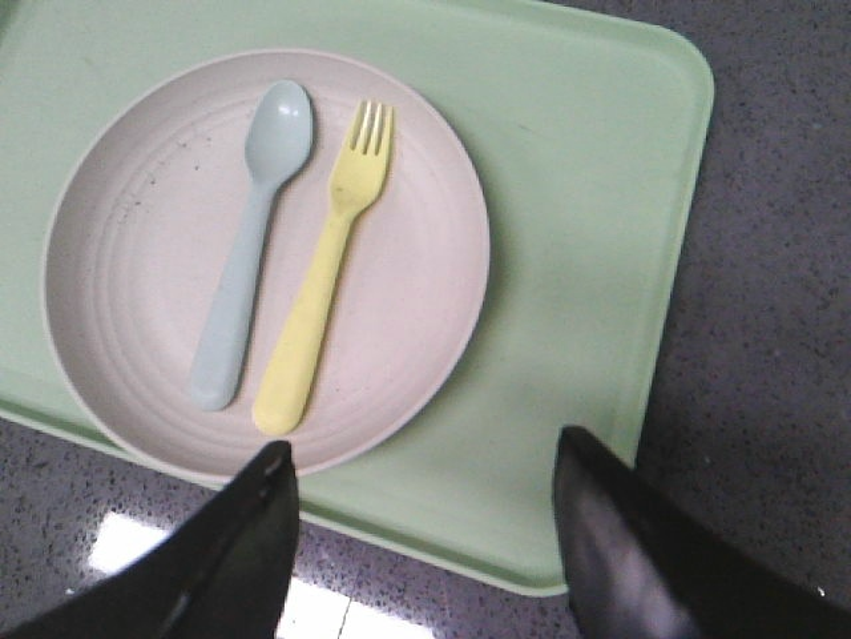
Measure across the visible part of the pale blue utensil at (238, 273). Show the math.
True span ≈ 15.8 cm
Edge pixels: (198, 405), (296, 84)
Span in pixels = √((296 - 198)² + (405 - 84)²) = 336 px
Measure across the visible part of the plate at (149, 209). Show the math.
True span ≈ 19.4 cm
Edge pixels: (44, 287), (489, 239)
Span in pixels = √((489 - 44)² + (287 - 239)²) = 448 px
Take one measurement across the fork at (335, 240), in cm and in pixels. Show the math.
True span ≈ 16.3 cm
Edge pixels: (268, 433), (384, 103)
Span in pixels = √((384 - 268)² + (433 - 103)²) = 350 px
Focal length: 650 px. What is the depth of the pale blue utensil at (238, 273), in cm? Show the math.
Depth = focal length × true span / span in pixels = 650 × 15.8 / 336 = 30.6 cm
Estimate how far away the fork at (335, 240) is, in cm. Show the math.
Depth = focal length × true span / span in pixels = 650 × 16.3 / 350 = 30.3 cm
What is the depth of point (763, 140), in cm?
31.6
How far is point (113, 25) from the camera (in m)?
0.351
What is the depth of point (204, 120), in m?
0.326
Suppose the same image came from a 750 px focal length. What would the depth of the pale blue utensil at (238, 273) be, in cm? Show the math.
Depth = focal length × true span / span in pixels = 750 × 15.8 / 336 = 35.3 cm
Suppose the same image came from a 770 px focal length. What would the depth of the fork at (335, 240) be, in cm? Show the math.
Depth = focal length × true span / span in pixels = 770 × 16.3 / 350 = 35.9 cm
